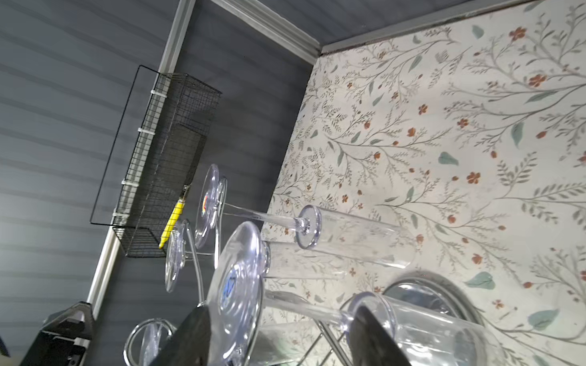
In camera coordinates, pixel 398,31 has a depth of 56.1 cm.
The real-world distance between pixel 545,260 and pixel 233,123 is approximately 67.1 cm.
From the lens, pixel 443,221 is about 40.2 cm away.
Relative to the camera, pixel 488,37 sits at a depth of 40.4 cm.
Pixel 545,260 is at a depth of 31.0 cm.
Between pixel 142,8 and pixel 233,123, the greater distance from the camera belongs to pixel 233,123.
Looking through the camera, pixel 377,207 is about 50.0 cm away.
